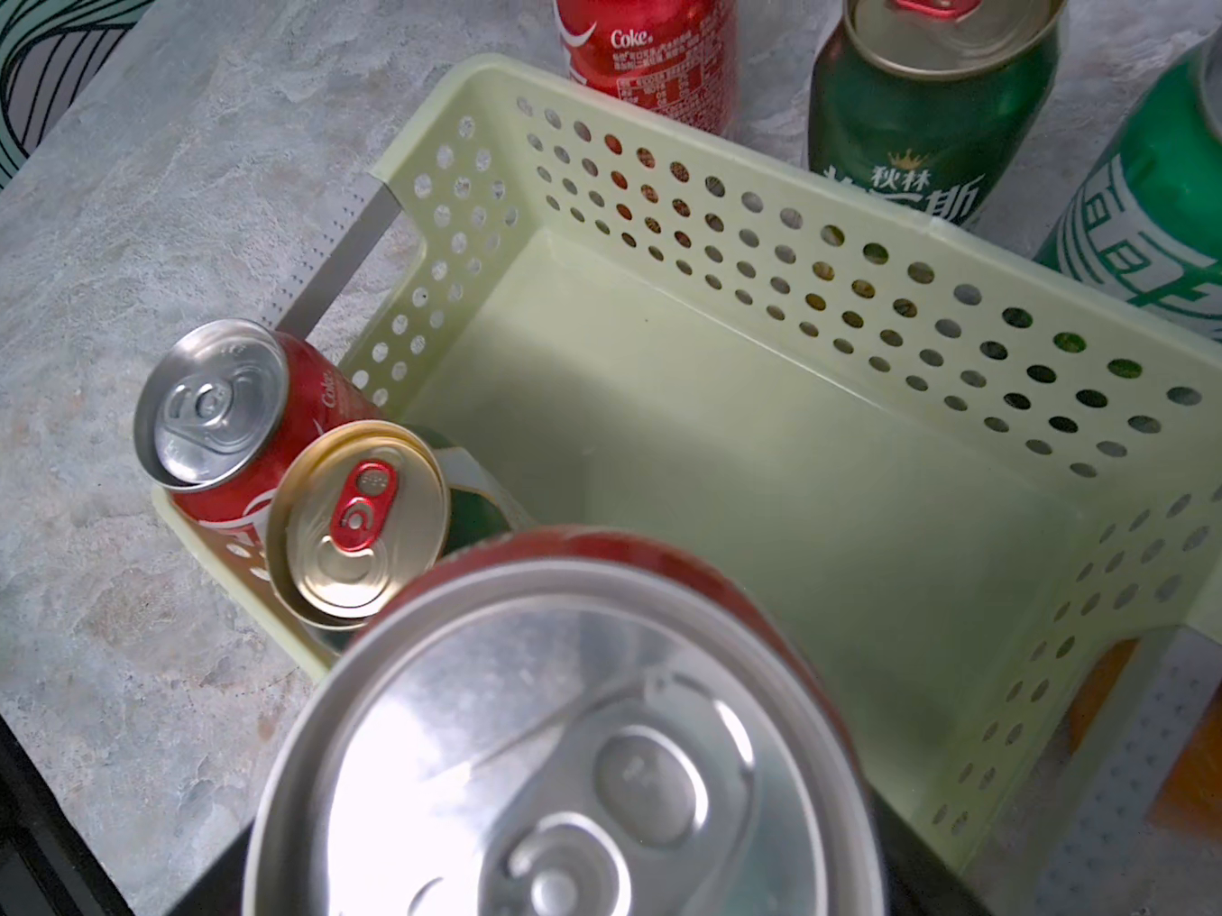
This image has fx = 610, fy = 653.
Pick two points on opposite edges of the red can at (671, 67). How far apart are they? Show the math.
True span ~ 6.5 cm
Opposite edges: (569, 67), (736, 67)
Span in pixels = 736 - 569 = 167 px
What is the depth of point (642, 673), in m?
0.068
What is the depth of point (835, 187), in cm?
18.8
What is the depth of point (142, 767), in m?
0.289
